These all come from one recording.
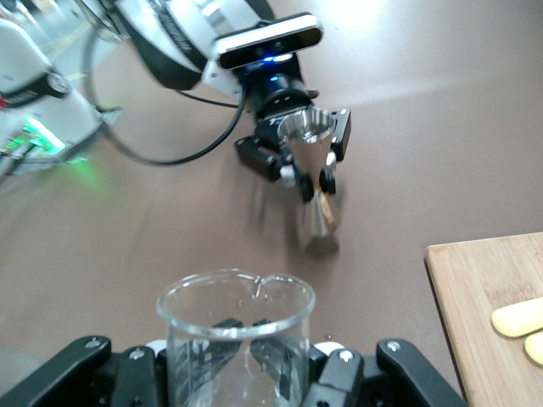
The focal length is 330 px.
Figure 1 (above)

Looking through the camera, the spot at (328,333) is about 0.313 m away.
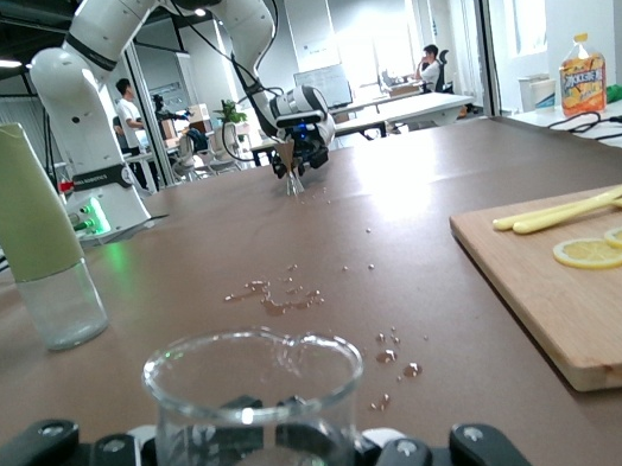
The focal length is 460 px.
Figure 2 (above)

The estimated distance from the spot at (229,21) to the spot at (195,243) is 0.538 m.
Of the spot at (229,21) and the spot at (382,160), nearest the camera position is the spot at (229,21).
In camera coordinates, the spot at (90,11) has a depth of 0.914 m.
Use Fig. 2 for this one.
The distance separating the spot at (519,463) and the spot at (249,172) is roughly 1.498 m.
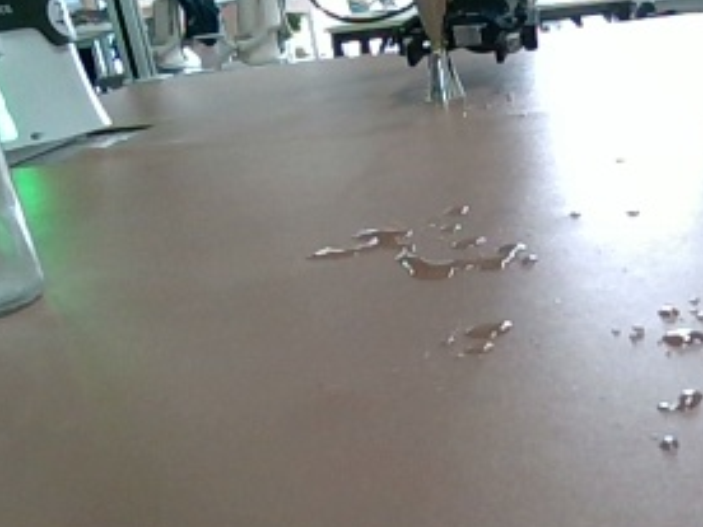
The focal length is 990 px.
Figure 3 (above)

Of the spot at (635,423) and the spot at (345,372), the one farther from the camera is the spot at (345,372).
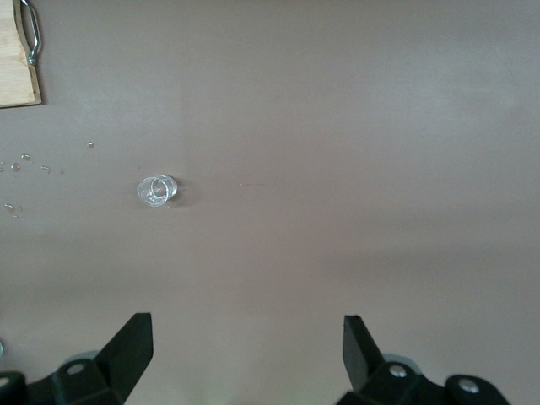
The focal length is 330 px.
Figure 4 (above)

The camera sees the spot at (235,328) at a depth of 0.636 m.
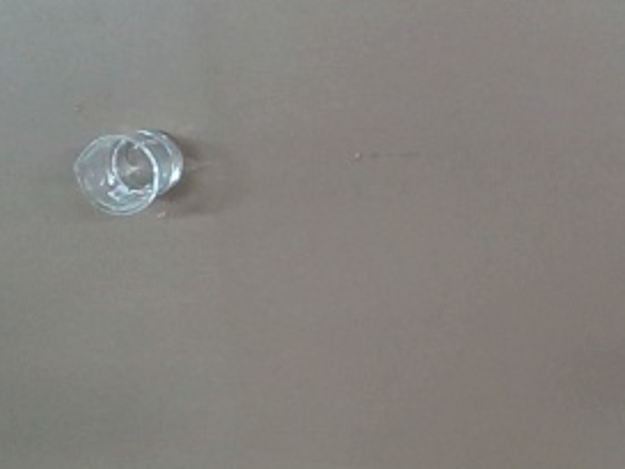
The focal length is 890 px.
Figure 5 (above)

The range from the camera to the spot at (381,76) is 0.571 m.
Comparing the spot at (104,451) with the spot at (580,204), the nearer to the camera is the spot at (580,204).
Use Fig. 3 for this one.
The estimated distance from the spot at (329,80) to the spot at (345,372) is 1.009 m.
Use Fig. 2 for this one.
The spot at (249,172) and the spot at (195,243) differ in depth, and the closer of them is the spot at (195,243).
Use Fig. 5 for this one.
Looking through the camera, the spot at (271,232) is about 0.604 m away.
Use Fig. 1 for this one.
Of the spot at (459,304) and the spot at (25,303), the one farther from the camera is the spot at (25,303).
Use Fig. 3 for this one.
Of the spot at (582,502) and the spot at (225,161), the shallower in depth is the spot at (582,502).
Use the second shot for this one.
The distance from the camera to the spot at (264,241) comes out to 0.714 m.
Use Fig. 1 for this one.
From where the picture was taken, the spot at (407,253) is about 0.342 m away.
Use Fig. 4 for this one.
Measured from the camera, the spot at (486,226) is 0.599 m away.
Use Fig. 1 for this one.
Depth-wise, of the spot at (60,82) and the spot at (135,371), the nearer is the spot at (135,371).
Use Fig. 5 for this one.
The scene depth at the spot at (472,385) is 0.606 m.
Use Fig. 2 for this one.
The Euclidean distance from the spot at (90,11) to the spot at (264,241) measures 0.622 m.
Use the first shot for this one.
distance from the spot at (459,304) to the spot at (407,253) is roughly 0.075 m
